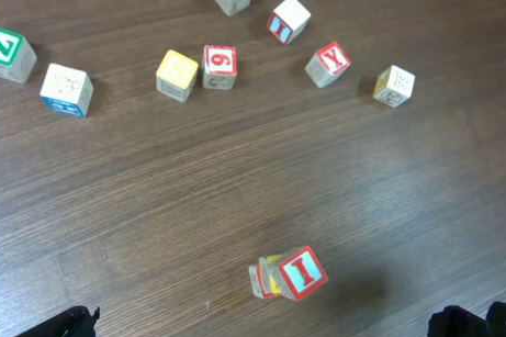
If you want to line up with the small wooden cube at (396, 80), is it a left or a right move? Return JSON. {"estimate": "right"}
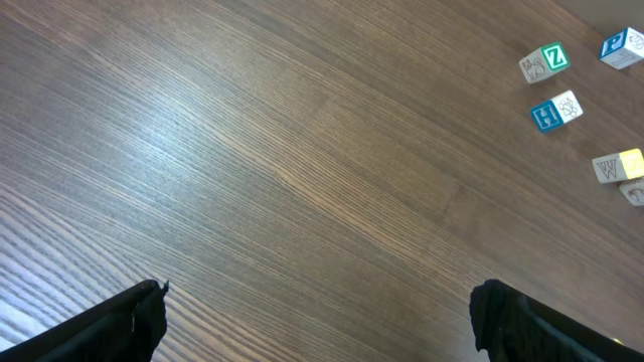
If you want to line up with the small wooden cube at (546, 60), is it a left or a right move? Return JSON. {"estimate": "right"}
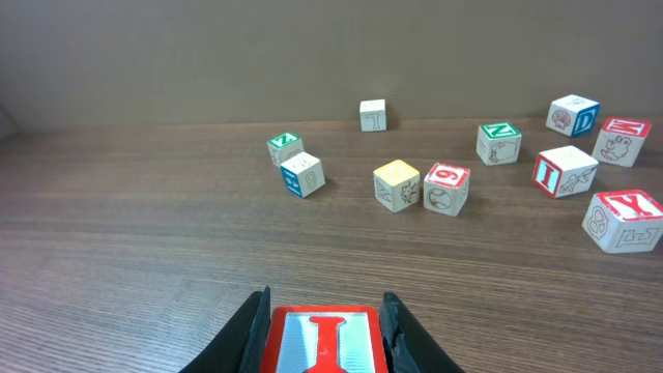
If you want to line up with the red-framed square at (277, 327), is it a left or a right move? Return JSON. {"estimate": "left"}
